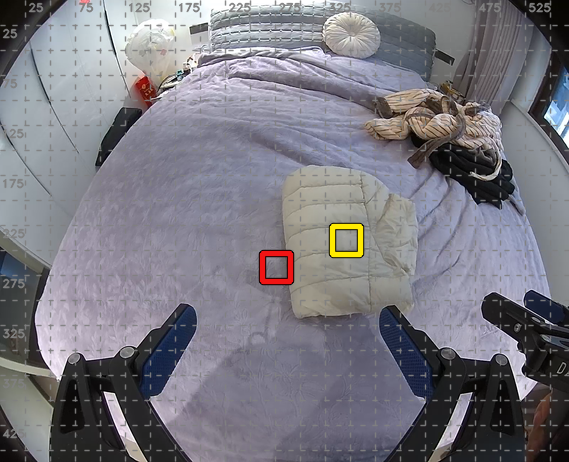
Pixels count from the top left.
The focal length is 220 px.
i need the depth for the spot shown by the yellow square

That's 33.3 cm.

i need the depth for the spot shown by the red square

Estimated at 41.5 cm.

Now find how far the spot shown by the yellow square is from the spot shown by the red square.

approx 14.9 cm

